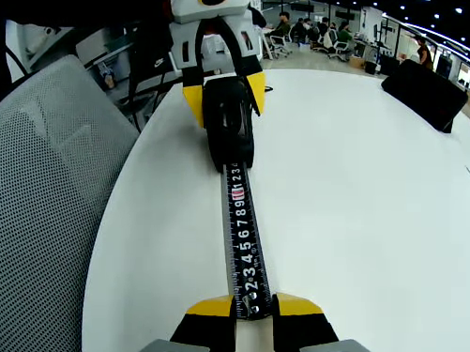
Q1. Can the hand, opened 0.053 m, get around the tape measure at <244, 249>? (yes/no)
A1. Yes.

